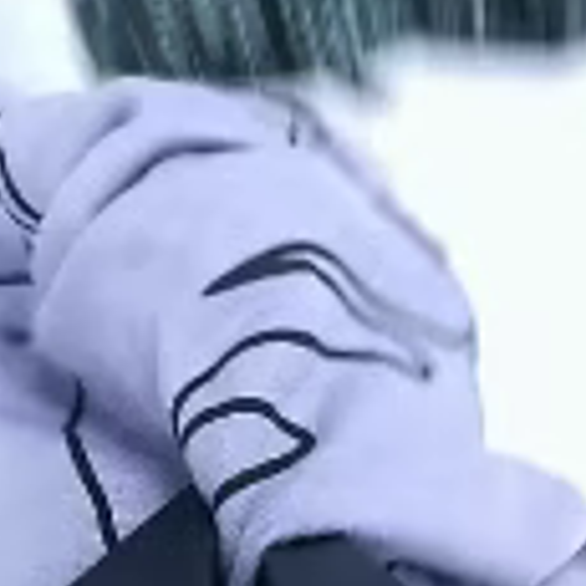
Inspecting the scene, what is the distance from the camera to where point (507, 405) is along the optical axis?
53.9cm

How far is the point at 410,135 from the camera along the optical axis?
628 millimetres

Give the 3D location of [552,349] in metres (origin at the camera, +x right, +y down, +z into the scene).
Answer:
(0.120, 0.026, 0.548)

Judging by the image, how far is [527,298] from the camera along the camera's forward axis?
56.4cm

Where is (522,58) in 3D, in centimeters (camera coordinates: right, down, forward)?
(12.1, -12.3, 63.5)

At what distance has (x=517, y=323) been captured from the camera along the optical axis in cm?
55.8

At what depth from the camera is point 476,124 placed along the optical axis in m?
0.621

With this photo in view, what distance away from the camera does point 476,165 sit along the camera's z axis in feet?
1.997

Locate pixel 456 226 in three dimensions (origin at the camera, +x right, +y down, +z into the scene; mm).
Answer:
(81, -33, 593)

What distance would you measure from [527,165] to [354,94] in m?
0.108

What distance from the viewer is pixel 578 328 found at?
551mm

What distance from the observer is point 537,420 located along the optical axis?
53.2 cm

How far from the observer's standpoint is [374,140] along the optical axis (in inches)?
24.86
